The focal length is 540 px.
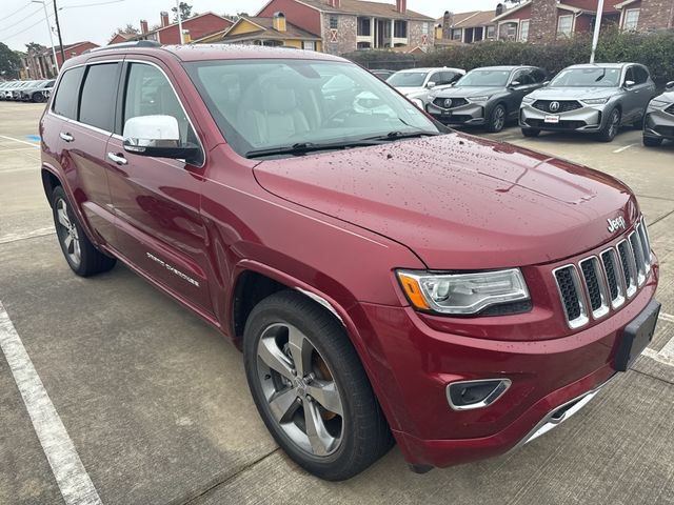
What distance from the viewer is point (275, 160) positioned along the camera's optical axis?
8.18 ft

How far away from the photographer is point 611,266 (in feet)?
6.80

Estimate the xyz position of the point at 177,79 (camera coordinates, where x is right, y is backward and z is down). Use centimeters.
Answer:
(-83, -280, -90)

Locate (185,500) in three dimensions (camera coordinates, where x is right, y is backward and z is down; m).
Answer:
(-0.62, -2.22, 1.02)

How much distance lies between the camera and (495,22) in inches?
1796

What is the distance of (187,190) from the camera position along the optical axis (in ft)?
8.71

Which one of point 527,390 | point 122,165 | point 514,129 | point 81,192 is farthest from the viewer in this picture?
point 514,129

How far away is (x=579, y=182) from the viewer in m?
2.41

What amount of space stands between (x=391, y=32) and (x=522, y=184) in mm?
58920

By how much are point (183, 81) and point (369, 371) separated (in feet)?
5.97

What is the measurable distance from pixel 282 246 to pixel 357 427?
74 cm

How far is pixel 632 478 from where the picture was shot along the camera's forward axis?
2287 mm

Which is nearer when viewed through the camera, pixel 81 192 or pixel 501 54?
pixel 81 192

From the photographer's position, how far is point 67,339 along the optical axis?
11.6ft

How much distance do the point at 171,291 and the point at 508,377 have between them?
207 cm

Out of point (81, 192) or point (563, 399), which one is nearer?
point (563, 399)

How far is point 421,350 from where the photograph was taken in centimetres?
174

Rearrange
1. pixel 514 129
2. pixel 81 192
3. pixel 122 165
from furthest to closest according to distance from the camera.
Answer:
1. pixel 514 129
2. pixel 81 192
3. pixel 122 165

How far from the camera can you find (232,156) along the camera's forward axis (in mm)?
2490

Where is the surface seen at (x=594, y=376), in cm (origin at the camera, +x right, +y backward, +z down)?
(94, -196, 45)

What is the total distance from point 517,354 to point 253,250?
3.63 feet

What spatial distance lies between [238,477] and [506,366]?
51.2 inches

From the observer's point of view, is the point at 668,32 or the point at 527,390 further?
the point at 668,32
